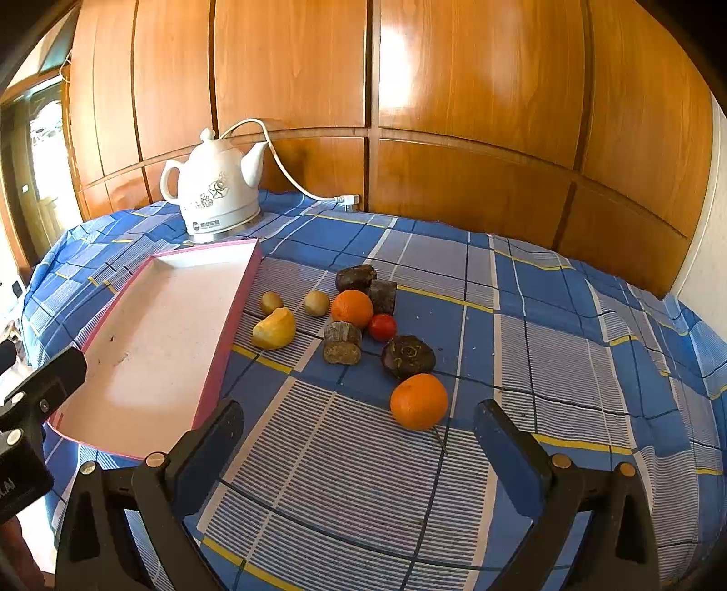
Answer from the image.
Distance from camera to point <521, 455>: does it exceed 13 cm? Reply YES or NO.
NO
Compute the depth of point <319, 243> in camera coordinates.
40.8 cm
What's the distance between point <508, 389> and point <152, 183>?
105.5 cm
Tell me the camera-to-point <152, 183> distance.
65.8 cm
